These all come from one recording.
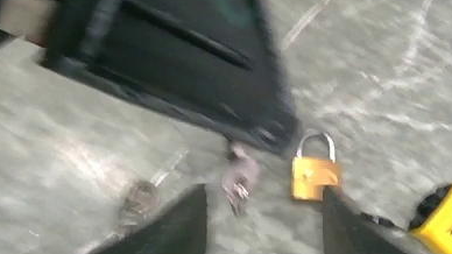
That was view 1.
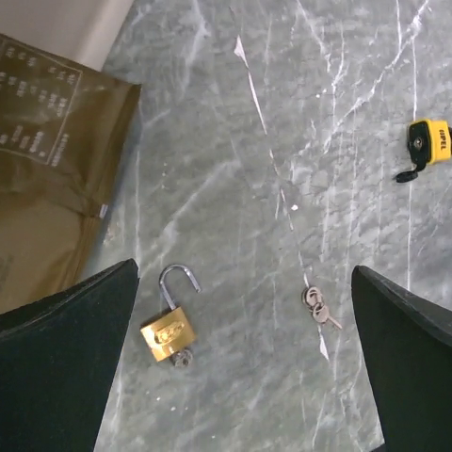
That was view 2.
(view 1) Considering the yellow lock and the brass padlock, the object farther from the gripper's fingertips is the yellow lock.
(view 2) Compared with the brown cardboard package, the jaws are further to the right in the image.
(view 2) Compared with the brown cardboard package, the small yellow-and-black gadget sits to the right in the photo.
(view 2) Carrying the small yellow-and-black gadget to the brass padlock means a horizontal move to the left in the frame.
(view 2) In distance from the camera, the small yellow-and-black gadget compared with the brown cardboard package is farther.
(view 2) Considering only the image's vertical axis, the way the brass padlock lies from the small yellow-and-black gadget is down.
